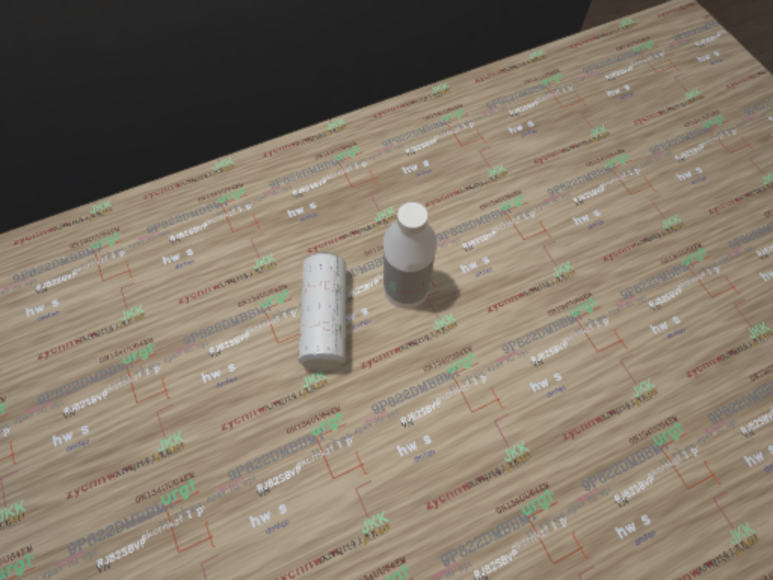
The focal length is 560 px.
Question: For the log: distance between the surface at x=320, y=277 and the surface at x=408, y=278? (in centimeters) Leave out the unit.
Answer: 10.7

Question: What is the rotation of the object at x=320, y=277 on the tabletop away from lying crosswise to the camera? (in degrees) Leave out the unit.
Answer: 89

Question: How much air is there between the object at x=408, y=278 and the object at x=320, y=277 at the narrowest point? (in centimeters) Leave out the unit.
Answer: 4.6

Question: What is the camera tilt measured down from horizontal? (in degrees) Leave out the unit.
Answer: 64

